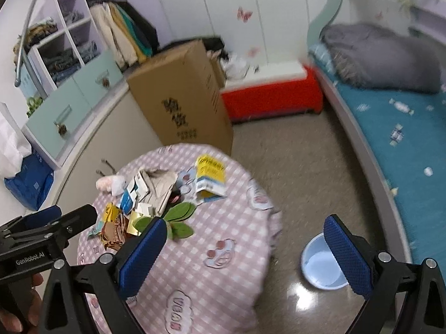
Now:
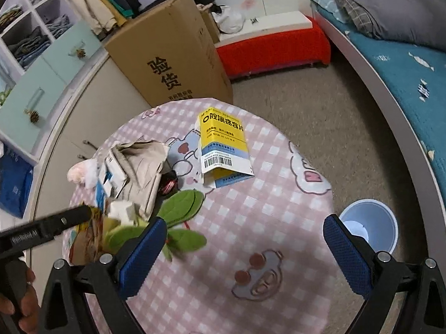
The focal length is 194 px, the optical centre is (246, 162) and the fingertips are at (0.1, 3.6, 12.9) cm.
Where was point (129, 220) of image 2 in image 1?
[149, 214]
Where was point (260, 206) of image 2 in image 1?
[226, 214]
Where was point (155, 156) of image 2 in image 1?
[168, 179]
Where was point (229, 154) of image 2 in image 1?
[212, 183]
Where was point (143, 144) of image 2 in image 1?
[162, 171]
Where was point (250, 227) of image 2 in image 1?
[220, 225]
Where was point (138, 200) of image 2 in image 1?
[155, 204]
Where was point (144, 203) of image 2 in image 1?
[159, 206]
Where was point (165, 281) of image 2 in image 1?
[164, 256]
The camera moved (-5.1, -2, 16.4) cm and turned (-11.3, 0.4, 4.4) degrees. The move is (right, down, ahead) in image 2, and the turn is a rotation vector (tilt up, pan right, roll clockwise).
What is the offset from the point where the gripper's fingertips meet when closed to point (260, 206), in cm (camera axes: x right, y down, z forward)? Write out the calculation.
Same point in image 1: (226, 214)
Lens distortion: small
Corrected for the turn = (226, 214) rotated by (11.3, -0.4, -4.4) degrees = (228, 176)
Shift in x = 228 - 260 = -32 px
Pixels from centre = 228 - 246 = -18 px
Depth = (focal length × move right - pixels from centre × move ahead) / shift = (194 × (-5.1) - (-18) × 16.4) / (-32) = (-989.4 - (-295.2)) / (-32) = -694.2 / (-32) = 21.7 cm
Right of the camera = (x - centre x) × depth / focal length = (260 - 246) × 21.7 / 194 = 1.6 cm
Down from the camera = (y - centre y) × depth / focal length = (206 - 162) × 21.7 / 194 = 4.9 cm
From the fingertips = (right, down, depth) - fingertips = (1.6, 4.9, 21.7) - (0.1, 3.6, 12.9) = (1.5, 1.3, 8.8) cm
Between the fingers? no
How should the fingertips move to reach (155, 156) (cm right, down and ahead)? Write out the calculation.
Same point in image 1: (168, 179)
Lens distortion: small
Corrected for the turn = (168, 179) rotated by (11.3, -0.4, -4.4) degrees = (167, 147)
Shift in x = 167 - 155 = 12 px
Pixels from centre = 167 - 246 = -79 px
Depth = (focal length × move right - pixels from centre × move ahead) / shift = (194 × (-5.1) - (-79) × 16.4) / 12 = (-989.4 - (-1295.6)) / 12 = 306.2 / 12 = 25.5 cm
Right of the camera ≈ -12.9 cm
Down from the camera ≈ -0.9 cm
From the fingertips = (right, down, depth) - fingertips = (-12.9, -0.9, 25.5) - (0.1, 3.6, 12.9) = (-13.0, -4.5, 12.6) cm
Between the fingers? no
